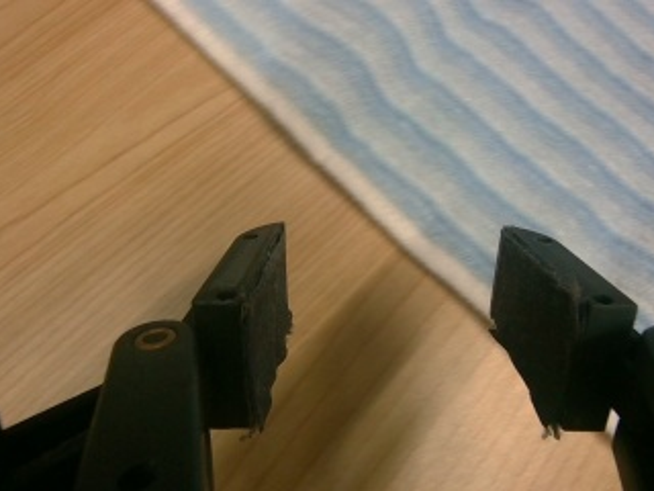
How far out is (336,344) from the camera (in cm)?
13.1

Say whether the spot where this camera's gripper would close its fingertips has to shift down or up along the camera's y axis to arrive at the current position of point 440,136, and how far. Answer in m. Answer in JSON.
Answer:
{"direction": "up", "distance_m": 0.045}

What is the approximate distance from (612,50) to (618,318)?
0.497ft

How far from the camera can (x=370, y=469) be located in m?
0.12

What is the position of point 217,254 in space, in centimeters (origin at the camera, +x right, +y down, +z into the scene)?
(-3.3, 0.3, 13.7)

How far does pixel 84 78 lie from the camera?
0.507 feet

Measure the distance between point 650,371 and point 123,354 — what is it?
0.08 m

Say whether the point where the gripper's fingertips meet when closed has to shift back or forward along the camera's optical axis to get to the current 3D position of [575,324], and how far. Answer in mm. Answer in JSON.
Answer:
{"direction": "back", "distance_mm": 43}

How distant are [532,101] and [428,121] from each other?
0.04 metres

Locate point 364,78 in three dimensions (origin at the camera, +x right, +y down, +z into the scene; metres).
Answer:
(0.014, -0.060, 0.159)

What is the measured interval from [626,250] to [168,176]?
0.15 metres

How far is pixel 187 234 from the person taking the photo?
0.14 meters

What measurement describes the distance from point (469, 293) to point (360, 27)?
106mm

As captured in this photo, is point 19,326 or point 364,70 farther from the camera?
point 364,70

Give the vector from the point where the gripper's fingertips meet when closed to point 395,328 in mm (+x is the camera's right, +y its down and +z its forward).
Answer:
(4, 19, 21)

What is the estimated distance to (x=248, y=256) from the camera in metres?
0.09

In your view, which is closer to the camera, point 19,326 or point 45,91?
point 19,326

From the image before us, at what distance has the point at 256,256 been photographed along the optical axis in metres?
0.09

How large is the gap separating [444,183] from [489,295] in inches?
1.58

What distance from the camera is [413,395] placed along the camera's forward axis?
127mm

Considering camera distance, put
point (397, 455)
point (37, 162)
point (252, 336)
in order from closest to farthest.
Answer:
point (252, 336), point (397, 455), point (37, 162)

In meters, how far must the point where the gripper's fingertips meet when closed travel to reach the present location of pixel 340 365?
0.04

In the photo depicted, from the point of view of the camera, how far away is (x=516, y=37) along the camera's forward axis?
0.17 metres

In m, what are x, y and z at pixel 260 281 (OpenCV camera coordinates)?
(-0.012, 0.006, 0.080)

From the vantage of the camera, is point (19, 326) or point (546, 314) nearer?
point (546, 314)

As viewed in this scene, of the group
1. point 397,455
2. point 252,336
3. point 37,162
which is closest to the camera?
point 252,336

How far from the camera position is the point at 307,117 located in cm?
15.3
